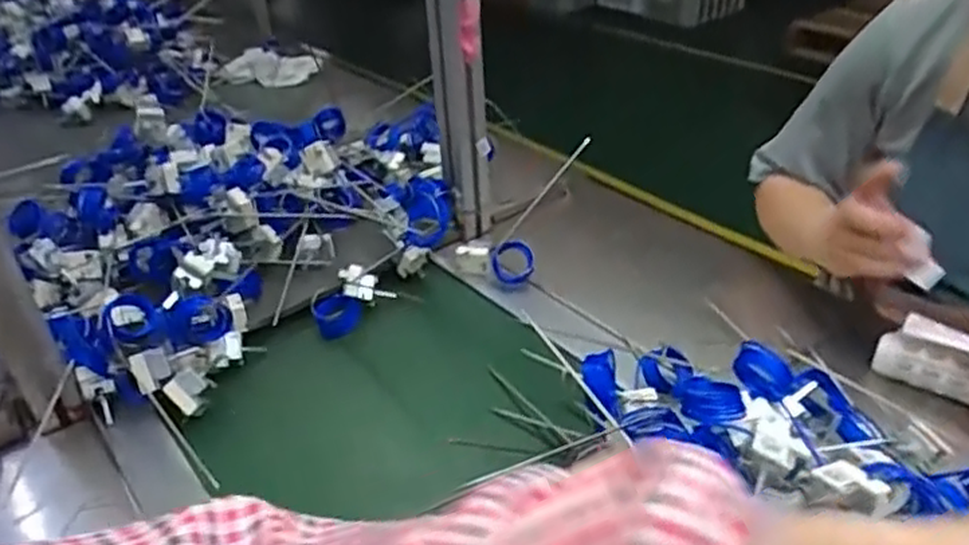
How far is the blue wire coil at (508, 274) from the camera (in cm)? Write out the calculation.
Endpoints: (512, 239), (512, 286)
Real size ≈ 5.2 cm
Size in the image = 286 − 239 = 47 px
Focal length ≈ 750 px
Depth = focal length × real size / size in the image = 750 × 5.2 / 47 = 83.0 cm
